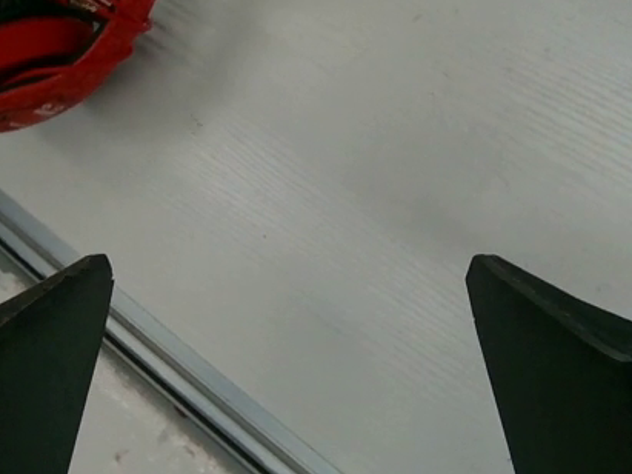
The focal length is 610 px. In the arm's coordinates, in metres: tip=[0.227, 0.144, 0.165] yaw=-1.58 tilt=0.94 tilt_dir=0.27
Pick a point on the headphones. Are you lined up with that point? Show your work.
Headphones: at (9, 56)
Spot straight below the gripper: (415, 221)
Error right in the image ≈ -0.179 m
Error up in the image ≈ 0.083 m
Image right, in the arm's axes = (cos(yaw), sin(yaw)) = (cos(-1.58), sin(-1.58)) = (-0.009, -1.000)
Image up, in the arm's axes = (-sin(yaw), cos(yaw)) = (1.000, -0.009)
Move = error right × image right + error up × image up = -0.179 × (-0.009, -1.000) + 0.083 × (1.000, -0.009) = (0.085, 0.178) m
Target = tip + move = (0.227, 0.144) + (0.085, 0.178) = (0.312, 0.322) m
Length of the move = √(0.085² + 0.178²) = 0.197 m
Lined up (within 0.02 m)? 0.197 ≥ 0.02, so no
